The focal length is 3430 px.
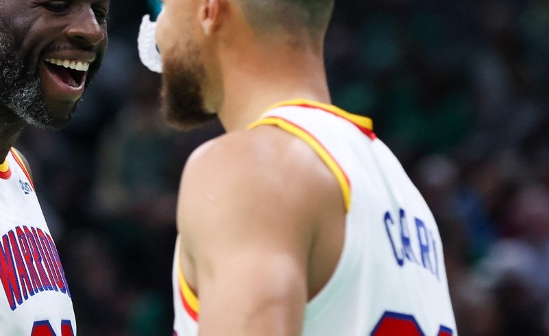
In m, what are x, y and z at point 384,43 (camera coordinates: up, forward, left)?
(1.04, 28.57, -0.91)

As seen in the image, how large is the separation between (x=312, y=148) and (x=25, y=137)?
79.5 ft

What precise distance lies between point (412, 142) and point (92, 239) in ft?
8.49

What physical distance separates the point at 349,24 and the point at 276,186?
24.8 metres

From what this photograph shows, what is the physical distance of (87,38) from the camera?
8.27 m

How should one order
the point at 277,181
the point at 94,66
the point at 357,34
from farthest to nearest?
the point at 357,34 > the point at 94,66 > the point at 277,181

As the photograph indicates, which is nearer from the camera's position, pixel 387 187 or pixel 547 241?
pixel 387 187

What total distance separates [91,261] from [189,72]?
18792 mm

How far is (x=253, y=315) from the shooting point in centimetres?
560

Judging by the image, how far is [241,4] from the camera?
6.37m

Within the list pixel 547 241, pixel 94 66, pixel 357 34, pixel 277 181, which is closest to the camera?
pixel 277 181

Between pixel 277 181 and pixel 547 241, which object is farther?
pixel 547 241

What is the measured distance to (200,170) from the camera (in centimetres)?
604

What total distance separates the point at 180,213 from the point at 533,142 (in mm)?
19135

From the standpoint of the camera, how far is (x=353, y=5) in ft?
102

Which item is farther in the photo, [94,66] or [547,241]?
[547,241]

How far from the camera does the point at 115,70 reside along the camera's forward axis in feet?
99.0

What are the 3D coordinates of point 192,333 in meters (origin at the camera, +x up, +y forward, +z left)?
(-0.30, 6.22, 0.15)

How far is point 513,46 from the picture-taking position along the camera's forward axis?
26.7m

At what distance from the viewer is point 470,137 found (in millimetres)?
26465

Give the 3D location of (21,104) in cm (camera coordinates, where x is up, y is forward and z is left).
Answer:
(15, 825, 61)

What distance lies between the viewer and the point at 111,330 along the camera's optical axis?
2454cm

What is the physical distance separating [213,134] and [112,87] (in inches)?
204
